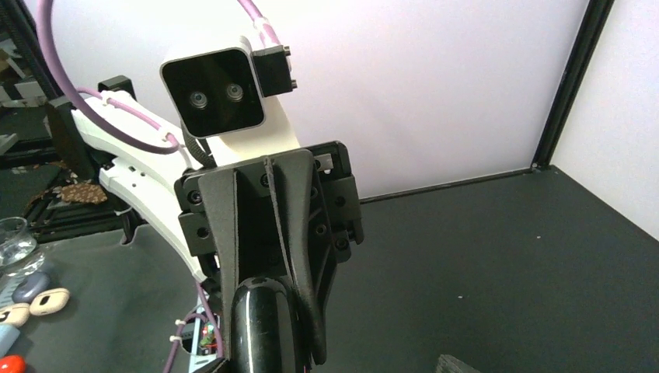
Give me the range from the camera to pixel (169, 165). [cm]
Approx. 38.5 cm.
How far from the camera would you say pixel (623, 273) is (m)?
Approx. 0.568 m.
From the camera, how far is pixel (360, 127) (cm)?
Approx. 73.3 cm.
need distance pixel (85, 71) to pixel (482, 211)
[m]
Approx. 0.796 m.
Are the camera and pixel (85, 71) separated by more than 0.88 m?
No.
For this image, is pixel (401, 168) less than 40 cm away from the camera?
No.
